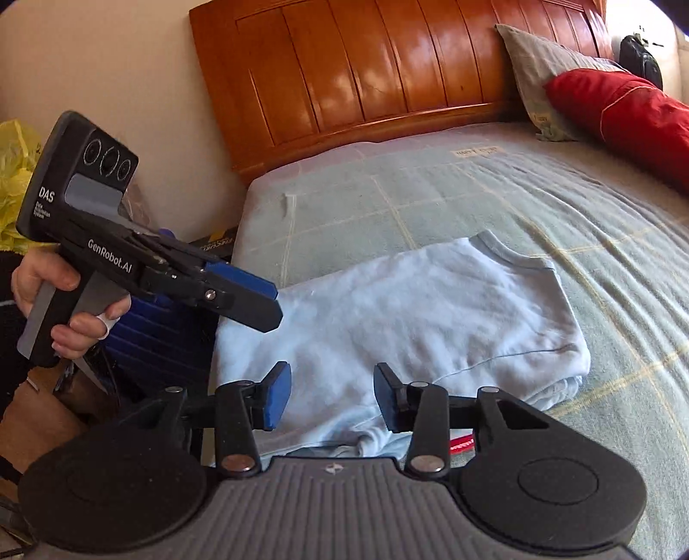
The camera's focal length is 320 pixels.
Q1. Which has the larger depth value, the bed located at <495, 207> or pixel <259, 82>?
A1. pixel <259, 82>

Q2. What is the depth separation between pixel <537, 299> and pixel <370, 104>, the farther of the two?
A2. 53.0 cm

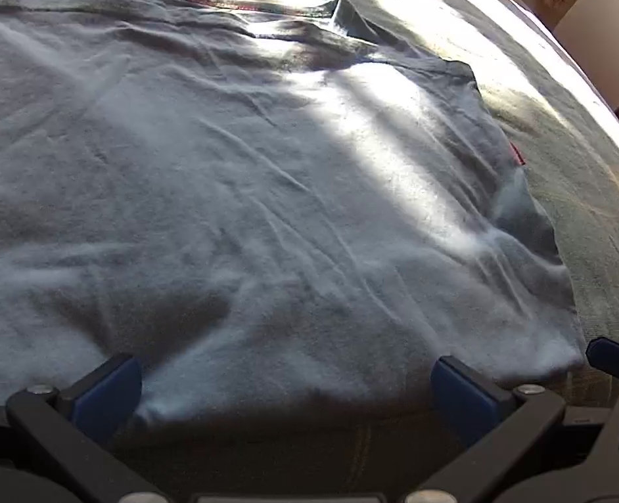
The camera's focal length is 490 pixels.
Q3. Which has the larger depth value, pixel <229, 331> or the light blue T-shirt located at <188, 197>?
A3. the light blue T-shirt located at <188, 197>

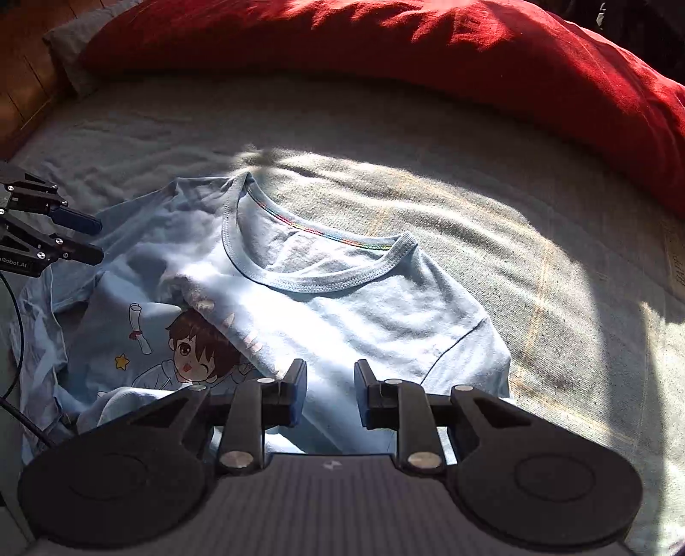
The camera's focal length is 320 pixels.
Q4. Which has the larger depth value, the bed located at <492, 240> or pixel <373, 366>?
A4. the bed located at <492, 240>

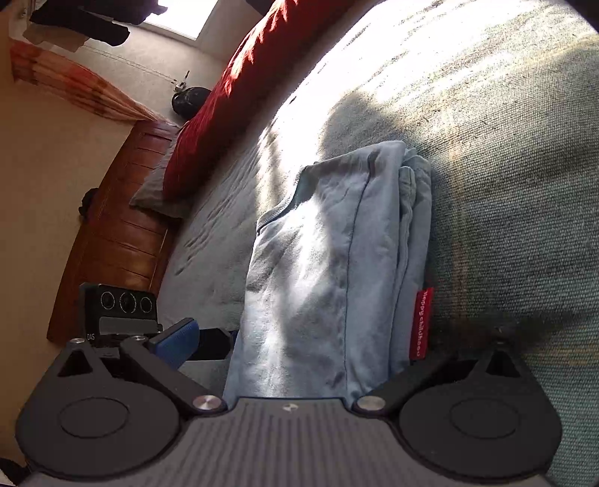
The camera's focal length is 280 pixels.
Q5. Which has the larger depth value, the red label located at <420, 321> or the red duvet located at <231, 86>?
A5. the red duvet

